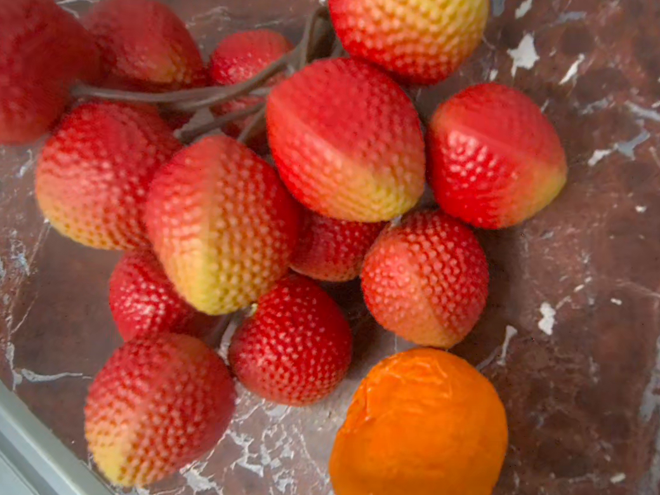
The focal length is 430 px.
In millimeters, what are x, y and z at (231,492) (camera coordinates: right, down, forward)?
(-37, 92, 176)

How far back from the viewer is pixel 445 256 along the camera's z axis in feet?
0.355

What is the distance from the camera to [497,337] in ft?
0.426

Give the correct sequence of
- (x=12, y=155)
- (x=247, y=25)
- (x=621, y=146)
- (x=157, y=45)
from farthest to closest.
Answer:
(x=12, y=155) > (x=247, y=25) > (x=157, y=45) > (x=621, y=146)

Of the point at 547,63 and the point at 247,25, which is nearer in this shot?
the point at 547,63

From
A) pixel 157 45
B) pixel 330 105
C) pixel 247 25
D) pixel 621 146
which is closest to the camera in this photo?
pixel 330 105

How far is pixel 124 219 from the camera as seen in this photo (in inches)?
4.98

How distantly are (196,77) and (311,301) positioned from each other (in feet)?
0.252

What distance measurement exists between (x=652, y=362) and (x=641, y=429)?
0.72 inches

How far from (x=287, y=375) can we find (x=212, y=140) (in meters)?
0.063

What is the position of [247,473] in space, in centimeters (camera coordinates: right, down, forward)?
(-3.1, 8.4, 17.3)

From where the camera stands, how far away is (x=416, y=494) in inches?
3.77

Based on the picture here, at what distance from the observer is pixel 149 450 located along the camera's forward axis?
116 millimetres

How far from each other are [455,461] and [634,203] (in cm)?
8.8

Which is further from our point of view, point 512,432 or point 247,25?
point 247,25

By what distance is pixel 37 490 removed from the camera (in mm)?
235

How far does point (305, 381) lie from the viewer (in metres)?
0.131

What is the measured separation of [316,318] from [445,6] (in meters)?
0.085

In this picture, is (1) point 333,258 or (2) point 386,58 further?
(1) point 333,258

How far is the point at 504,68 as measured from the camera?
5.50 inches

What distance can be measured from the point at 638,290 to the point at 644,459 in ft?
0.150

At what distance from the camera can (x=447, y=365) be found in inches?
3.99

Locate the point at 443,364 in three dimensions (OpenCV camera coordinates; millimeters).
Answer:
(28, 27, 102)
